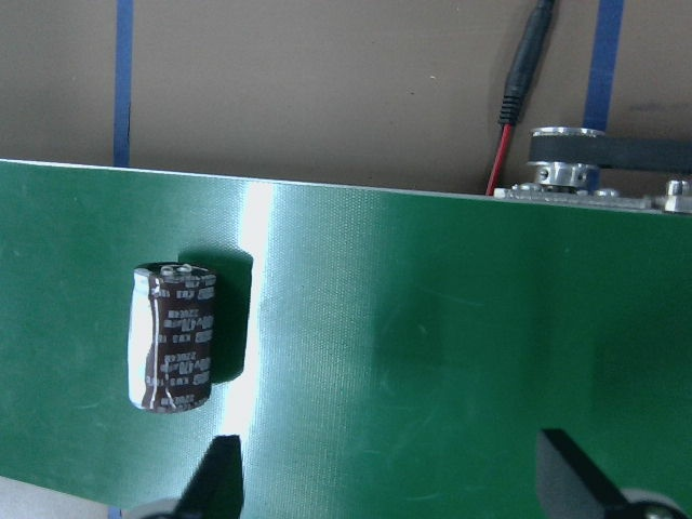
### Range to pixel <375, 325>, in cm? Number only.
18.8

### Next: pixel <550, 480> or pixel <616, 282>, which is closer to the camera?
pixel <550, 480>

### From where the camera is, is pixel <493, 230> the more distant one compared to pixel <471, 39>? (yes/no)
No

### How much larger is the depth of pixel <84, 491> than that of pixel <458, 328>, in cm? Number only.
4.9

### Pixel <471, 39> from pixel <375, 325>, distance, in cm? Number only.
14.0

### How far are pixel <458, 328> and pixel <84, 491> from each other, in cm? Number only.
18.8

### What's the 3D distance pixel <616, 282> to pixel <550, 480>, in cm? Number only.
6.9

